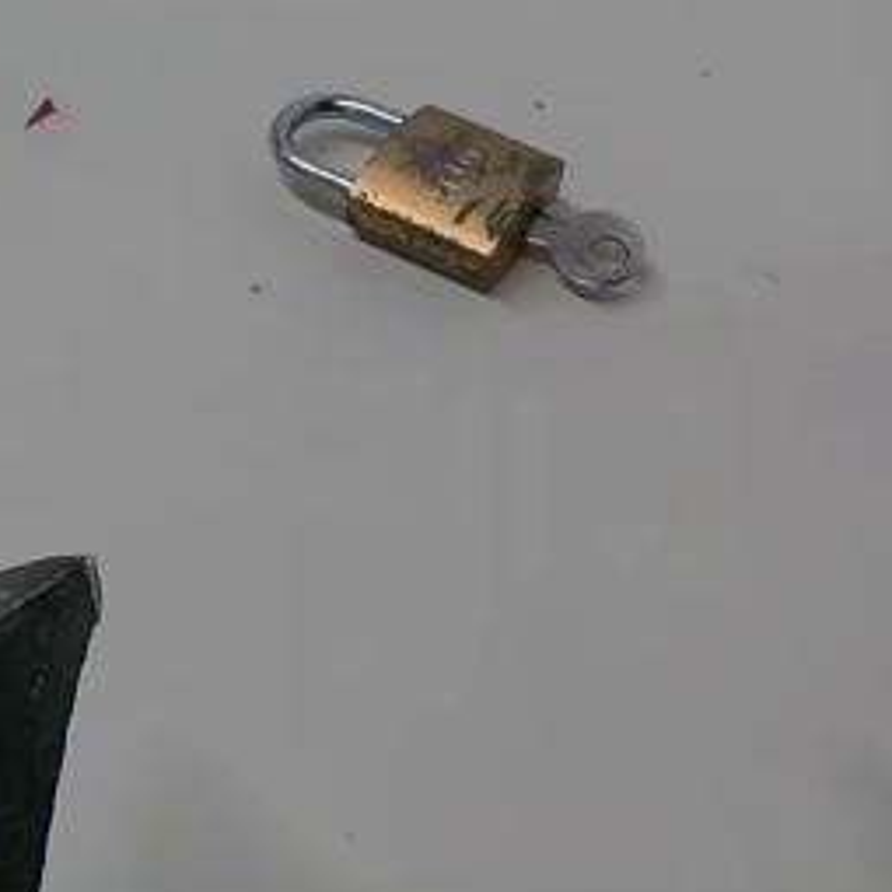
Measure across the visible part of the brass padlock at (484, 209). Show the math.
Actual size ~ 5.7 cm
Endpoints: (279, 122), (639, 276)
Size in pixels = sqrt((639 - 279)**2 + (276 - 122)**2) = 392 px
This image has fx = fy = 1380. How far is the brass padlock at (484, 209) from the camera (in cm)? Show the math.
Depth = focal length * actual size / size in pixels = 1380 * 5.7 / 392 = 20.1 cm
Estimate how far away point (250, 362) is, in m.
0.182
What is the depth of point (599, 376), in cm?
18.3
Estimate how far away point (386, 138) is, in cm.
20.6
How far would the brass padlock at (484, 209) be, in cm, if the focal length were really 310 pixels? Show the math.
Depth = focal length * actual size / size in pixels = 310 * 5.7 / 392 = 4.5 cm
